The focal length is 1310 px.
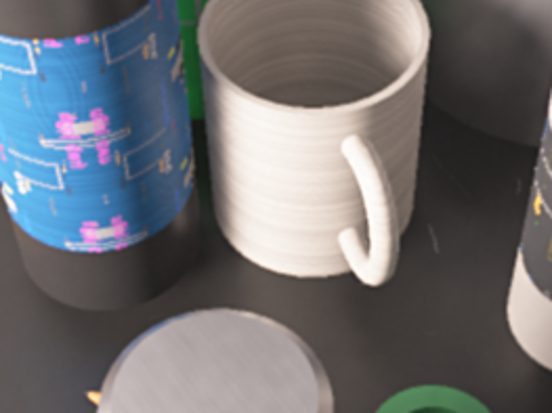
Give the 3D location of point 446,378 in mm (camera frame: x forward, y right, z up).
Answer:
(508, 66, -67)

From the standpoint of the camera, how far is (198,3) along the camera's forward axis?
0.535 metres

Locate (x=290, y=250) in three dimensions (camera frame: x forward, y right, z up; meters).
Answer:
(0.528, 0.006, -0.018)

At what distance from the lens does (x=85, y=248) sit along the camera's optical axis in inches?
19.62

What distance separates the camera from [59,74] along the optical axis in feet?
1.397

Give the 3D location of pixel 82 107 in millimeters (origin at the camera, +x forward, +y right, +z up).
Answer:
(439, -64, 33)

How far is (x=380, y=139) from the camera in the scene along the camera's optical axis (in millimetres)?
486

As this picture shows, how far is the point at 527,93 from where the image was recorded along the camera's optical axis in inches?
21.94

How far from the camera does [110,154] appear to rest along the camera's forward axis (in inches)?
18.11

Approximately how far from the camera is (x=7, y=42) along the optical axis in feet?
1.371

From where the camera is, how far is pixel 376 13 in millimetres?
526

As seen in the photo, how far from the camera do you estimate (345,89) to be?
0.569 metres
